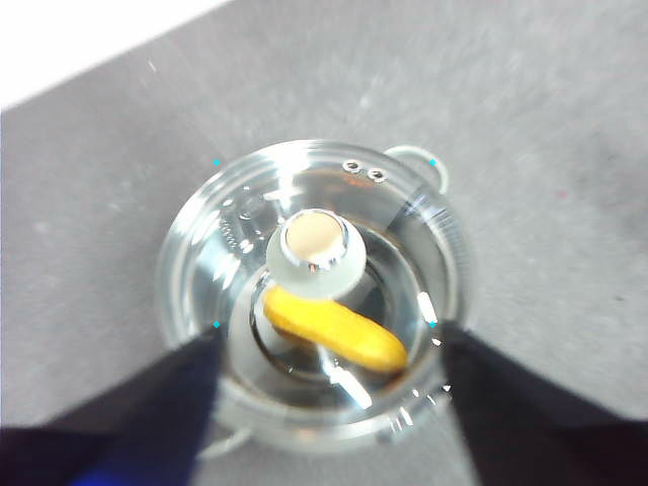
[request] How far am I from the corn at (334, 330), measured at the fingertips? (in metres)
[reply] 0.258
